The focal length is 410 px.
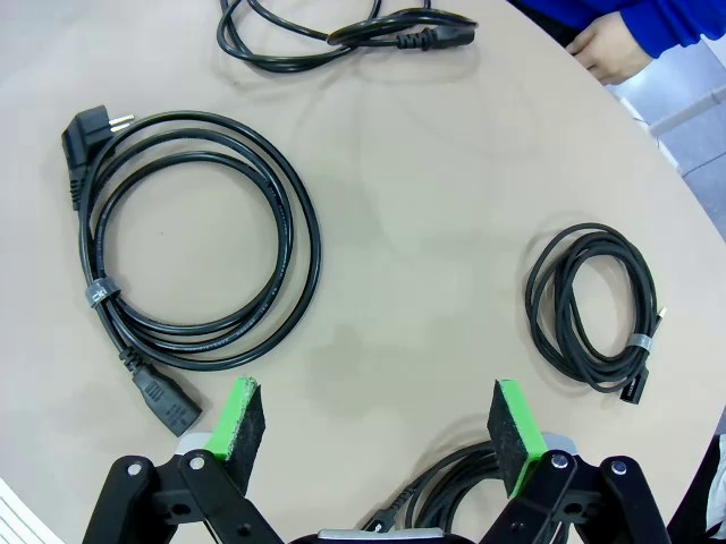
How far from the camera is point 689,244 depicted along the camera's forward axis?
12.64 inches

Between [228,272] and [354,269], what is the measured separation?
0.260 feet

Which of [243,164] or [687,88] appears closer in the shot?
[243,164]

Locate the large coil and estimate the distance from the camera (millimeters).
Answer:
[187,251], 242 millimeters

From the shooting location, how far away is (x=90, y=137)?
0.21m

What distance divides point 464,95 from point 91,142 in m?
0.27

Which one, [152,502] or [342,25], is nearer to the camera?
[152,502]

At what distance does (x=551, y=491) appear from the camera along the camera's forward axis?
7.8 centimetres

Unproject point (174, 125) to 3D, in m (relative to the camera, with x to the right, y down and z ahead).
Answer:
(-0.131, -0.108, 0.249)

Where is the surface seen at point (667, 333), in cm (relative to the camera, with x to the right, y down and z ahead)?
(28.0, 4.9, 30.3)

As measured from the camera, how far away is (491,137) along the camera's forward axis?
0.29 metres

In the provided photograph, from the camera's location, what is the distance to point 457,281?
0.27m

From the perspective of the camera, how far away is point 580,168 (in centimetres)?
30.2

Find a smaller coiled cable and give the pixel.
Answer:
(596,304)

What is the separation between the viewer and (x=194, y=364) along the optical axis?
22.6cm

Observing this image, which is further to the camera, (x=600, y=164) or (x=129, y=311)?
(x=600, y=164)

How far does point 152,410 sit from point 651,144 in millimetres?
482

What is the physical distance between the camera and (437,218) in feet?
0.90

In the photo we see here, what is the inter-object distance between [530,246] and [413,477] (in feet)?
0.60
